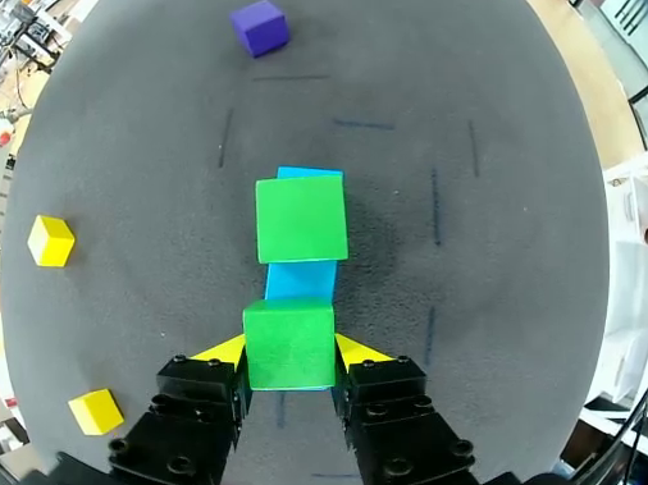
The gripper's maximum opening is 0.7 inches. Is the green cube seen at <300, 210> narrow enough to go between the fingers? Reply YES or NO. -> NO
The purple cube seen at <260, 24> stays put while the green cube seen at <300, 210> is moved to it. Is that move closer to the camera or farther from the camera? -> Farther
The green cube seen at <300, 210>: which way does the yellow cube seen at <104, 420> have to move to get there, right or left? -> Right
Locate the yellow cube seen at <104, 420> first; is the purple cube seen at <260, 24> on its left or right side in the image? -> Right
